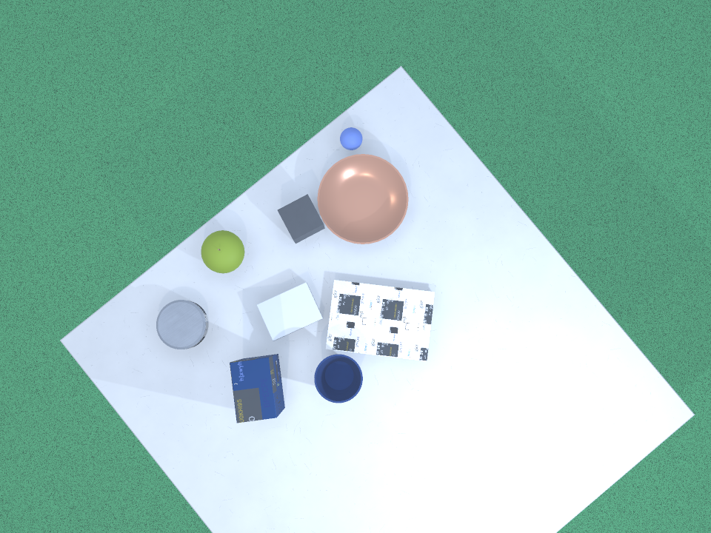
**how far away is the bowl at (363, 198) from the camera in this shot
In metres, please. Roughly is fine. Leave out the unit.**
1.4

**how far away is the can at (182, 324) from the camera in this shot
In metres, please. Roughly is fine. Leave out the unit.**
1.4

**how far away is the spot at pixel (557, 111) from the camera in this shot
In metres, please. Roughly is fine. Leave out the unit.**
2.1

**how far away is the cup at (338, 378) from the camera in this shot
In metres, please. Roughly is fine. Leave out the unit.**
1.4

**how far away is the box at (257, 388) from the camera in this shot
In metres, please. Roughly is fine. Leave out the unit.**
1.3

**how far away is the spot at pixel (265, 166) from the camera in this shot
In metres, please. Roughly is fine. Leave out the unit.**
2.1

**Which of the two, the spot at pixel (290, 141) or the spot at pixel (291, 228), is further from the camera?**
spot at pixel (290, 141)

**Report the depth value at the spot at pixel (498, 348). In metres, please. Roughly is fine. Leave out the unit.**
1.4

